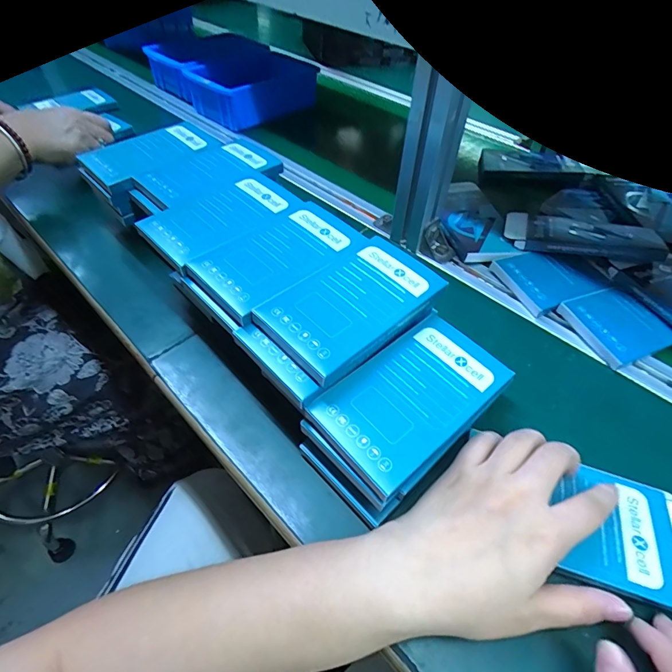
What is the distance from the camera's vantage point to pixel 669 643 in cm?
21.3

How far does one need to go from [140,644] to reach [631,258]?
52.9 cm

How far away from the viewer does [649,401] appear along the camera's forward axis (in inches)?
13.67

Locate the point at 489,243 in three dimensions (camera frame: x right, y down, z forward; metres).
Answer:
(0.176, -0.106, 0.461)

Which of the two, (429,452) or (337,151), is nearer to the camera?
(429,452)

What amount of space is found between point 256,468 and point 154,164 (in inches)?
12.92

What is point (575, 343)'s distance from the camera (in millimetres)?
385

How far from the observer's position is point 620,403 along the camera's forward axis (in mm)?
344

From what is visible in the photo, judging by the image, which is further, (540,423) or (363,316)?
(540,423)

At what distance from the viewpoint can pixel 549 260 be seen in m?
0.441

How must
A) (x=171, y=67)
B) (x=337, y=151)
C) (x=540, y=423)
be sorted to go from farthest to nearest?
(x=337, y=151) → (x=171, y=67) → (x=540, y=423)

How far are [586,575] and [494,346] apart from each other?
0.190m

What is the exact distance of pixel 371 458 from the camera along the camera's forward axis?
251 mm

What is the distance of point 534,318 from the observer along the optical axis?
404 mm

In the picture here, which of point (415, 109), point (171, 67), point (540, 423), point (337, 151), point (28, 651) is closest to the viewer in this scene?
point (28, 651)

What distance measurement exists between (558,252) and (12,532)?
3.876 feet

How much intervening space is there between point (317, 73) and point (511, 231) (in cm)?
47.8

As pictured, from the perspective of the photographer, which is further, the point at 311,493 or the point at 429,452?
the point at 311,493

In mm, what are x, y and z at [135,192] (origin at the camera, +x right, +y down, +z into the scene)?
(-204, -146, 411)

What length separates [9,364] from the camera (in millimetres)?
521

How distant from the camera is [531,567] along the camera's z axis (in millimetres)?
216

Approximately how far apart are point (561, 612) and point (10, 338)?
657 mm

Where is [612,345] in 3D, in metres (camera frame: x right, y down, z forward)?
(0.252, 0.009, 0.368)
